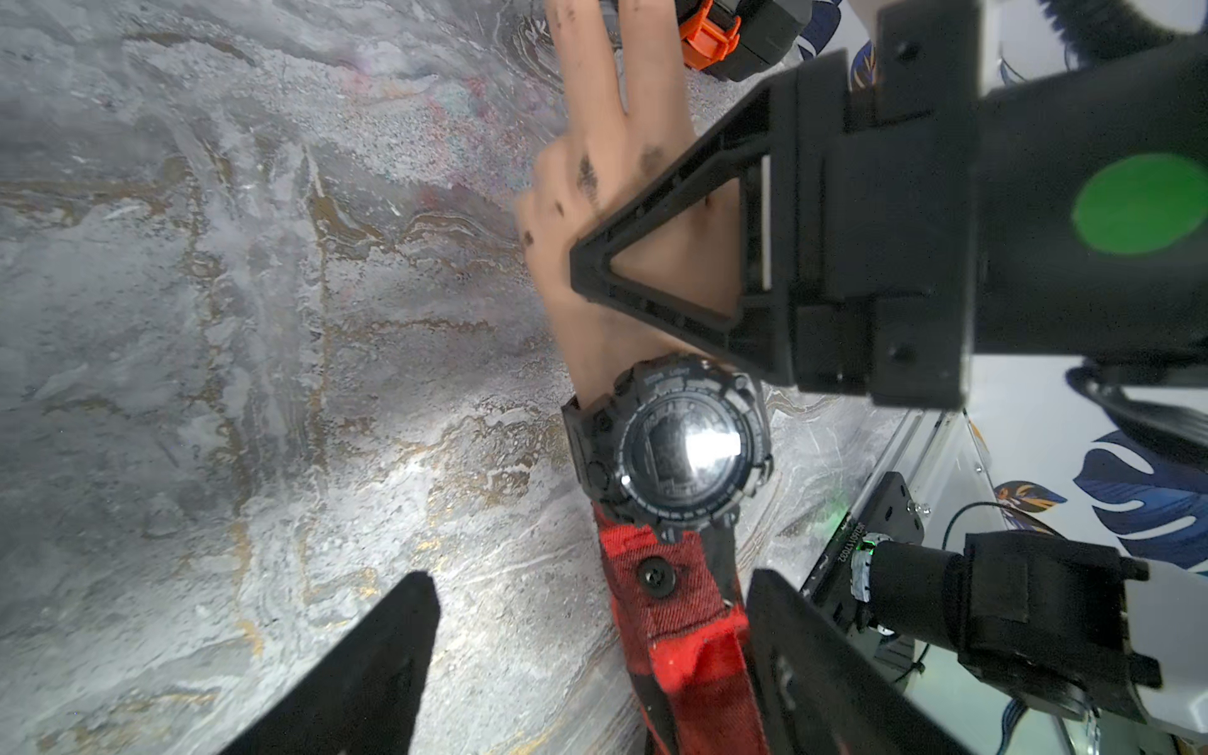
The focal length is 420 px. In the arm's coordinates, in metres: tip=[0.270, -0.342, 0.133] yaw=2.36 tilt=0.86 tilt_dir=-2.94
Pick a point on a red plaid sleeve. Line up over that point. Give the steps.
Red plaid sleeve: pixel (680, 628)
Where the gripper would land: (455, 524)
Offset right in the picture ≈ 0.054 m
Offset up in the picture ≈ -0.024 m
Picture right, in the arm's axes = (cos(yaw), sin(yaw)) = (cos(2.36), sin(2.36)) = (-0.710, 0.704)
Picture up, in the arm's axes = (-sin(yaw), cos(yaw)) = (-0.704, -0.710)
Move = offset right × picture right + offset up × picture up = 0.054 × (-0.710, 0.704) + (-0.024) × (-0.704, -0.710) = (-0.021, 0.055) m
New position = tip + move = (0.270, -0.342) + (-0.021, 0.055) = (0.249, -0.287) m
Distance to move = √((-0.021)² + 0.055²) = 0.059 m
Lined up already (within 0.02 m)? 0.059 ≥ 0.02, so no
